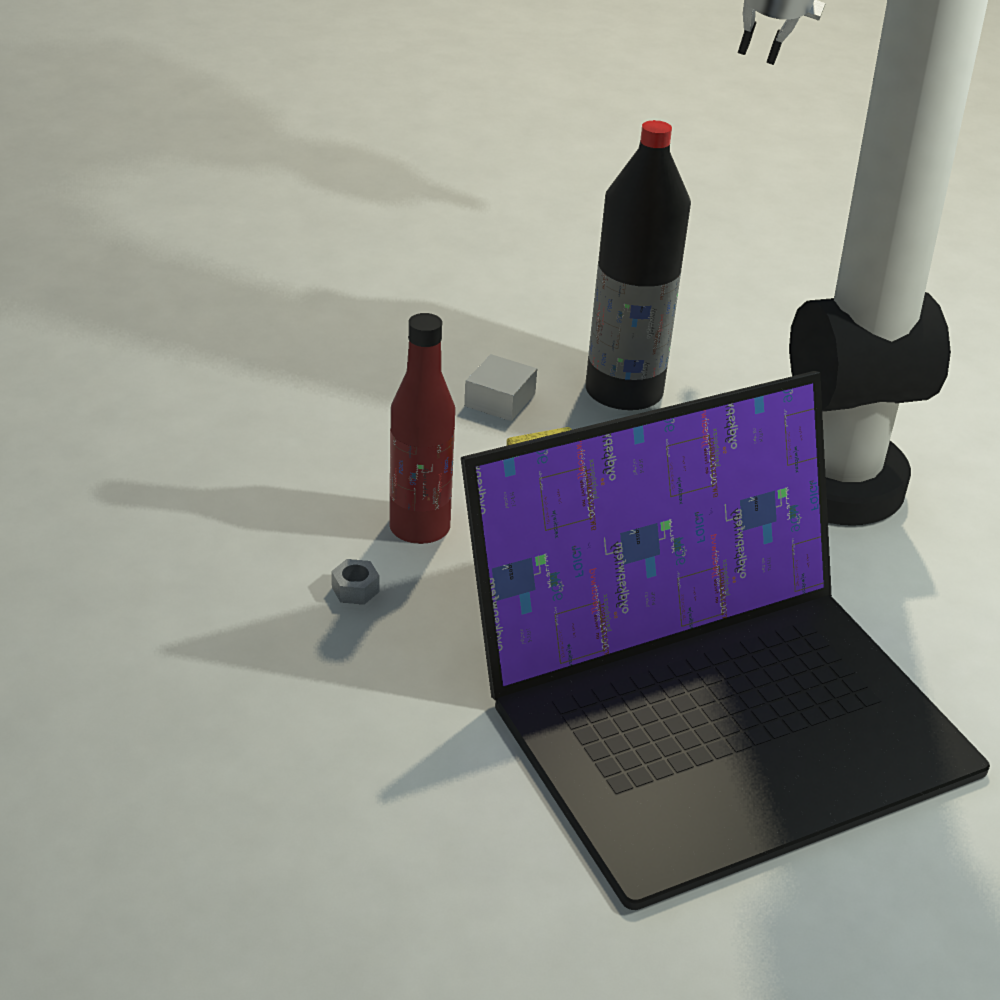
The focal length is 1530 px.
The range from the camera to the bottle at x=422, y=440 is 4.6 feet.
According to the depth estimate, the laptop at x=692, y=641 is 4.5 feet from the camera.
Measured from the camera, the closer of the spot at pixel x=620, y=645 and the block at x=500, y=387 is the spot at pixel x=620, y=645.
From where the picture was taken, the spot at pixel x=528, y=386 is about 5.4 feet away.
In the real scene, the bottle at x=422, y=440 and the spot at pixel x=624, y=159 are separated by 3.0 feet, point to point.
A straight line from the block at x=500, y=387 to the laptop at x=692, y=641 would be 1.3 feet long.
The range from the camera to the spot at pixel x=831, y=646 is 4.5 feet.
